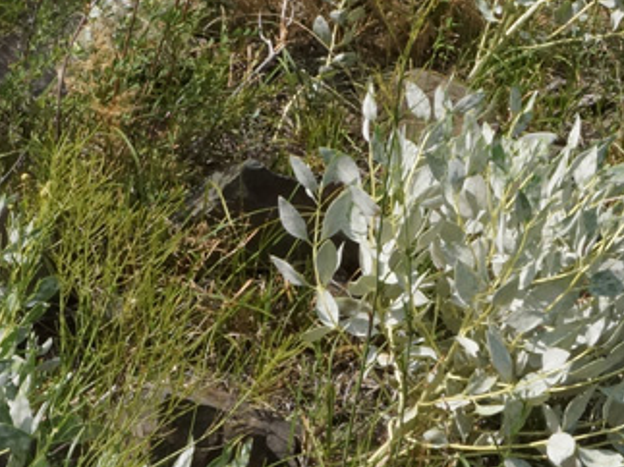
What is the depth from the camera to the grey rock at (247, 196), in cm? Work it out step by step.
Edge pixels: (186, 217), (294, 178)
Physical size across the view ≈ 26.6 cm
Apparent size = √((294 − 186)² + (217 − 178)²) = 115 px
Focal length ≈ 1540 px
Depth = focal length × physical size ÷ apparent size = 1540 × 26.6 ÷ 115 = 356.2 cm
